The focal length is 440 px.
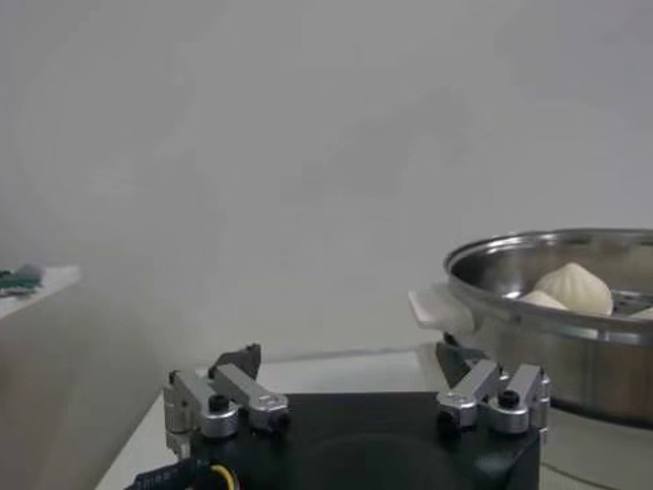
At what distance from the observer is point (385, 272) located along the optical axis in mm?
711

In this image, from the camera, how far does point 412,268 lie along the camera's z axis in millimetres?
710

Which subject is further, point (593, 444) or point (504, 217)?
point (504, 217)

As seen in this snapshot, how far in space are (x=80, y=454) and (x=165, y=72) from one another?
675 millimetres

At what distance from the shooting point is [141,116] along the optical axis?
0.652 metres

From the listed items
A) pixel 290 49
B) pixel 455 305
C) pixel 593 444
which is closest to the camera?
pixel 593 444

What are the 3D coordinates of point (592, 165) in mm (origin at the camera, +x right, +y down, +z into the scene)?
(414, -123, 674)

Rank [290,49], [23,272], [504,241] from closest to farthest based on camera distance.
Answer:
[504,241] → [23,272] → [290,49]

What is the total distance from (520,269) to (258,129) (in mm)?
414

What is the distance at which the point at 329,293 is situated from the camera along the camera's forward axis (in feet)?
2.358

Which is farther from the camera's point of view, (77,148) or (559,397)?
(77,148)

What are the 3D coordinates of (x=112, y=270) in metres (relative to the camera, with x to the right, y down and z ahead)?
(-0.348, 0.042, 0.707)

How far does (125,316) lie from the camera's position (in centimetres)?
72.4

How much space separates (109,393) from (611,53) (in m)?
0.968

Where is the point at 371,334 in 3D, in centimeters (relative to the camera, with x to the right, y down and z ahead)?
(7.6, 15.1, 73.6)

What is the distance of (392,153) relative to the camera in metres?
0.668

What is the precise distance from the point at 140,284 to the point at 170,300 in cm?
5.5

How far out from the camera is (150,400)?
0.757m

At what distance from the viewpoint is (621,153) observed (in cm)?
67.1

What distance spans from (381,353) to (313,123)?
38.5cm

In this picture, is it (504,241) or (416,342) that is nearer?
(504,241)

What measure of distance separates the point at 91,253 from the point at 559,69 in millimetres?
775

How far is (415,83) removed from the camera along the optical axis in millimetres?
644
